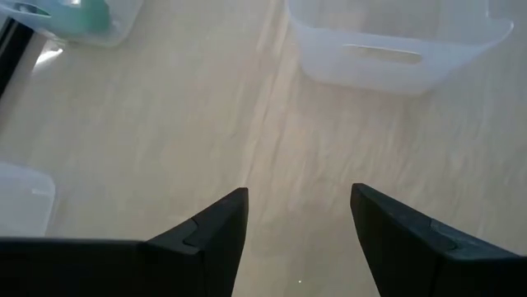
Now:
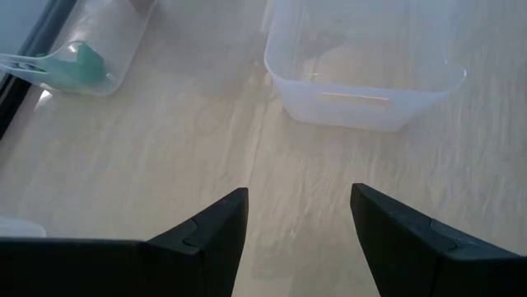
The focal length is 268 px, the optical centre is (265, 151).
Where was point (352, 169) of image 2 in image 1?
[369, 135]
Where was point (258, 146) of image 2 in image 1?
[271, 106]
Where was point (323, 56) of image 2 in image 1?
[345, 12]
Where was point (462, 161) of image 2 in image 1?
[488, 131]
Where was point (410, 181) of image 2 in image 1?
[430, 150]
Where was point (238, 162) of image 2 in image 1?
[248, 122]
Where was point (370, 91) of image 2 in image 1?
[400, 44]
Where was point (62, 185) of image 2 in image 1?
[69, 138]
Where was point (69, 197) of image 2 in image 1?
[76, 150]
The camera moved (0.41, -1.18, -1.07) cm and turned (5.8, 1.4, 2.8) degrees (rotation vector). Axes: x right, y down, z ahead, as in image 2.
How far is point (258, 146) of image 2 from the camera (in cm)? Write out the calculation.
Match in image 1: (271, 106)
Lens distortion: small
Without the rotation = (271, 106) rotated by (-5.8, -1.4, -2.8) degrees = (263, 133)
Parallax in y = 133 − 146 = -13 px
Pixels from centre = 133 − 151 = -18 px
Depth = (focal length × move down − pixels from centre × move ahead) ÷ parallax = (268 × (-1.18) − (-18) × (-1.07)) ÷ (-13) = (-316.24 − 19.26) ÷ (-13) = -335.5 ÷ (-13) = 25.8 cm
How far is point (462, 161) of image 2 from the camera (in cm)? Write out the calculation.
Match in image 1: (488, 131)
Lens distortion: small
Without the rotation = (488, 131) rotated by (-5.8, -1.4, -2.8) degrees = (476, 148)
Parallax in x = 476 − 462 = 14 px
Pixels from centre = 476 − 265 = 211 px
Depth = (focal length × move right − pixels from centre × move ahead) ÷ parallax = (268 × 0.41 − 211 × (-1.07)) ÷ 14 = (109.88 − (-225.77)) ÷ 14 = 335.65 ÷ 14 = 24.0 cm
